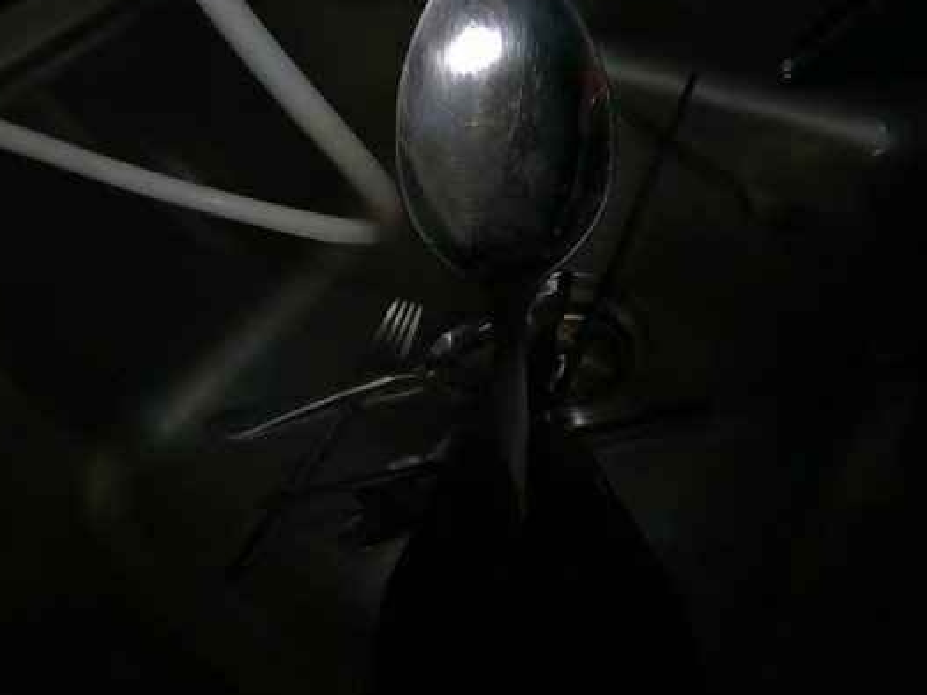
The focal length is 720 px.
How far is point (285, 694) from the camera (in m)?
0.28
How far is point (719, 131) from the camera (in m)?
0.47
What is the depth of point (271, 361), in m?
0.40
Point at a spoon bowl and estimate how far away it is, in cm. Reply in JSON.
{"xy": [506, 106], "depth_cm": 11.8}
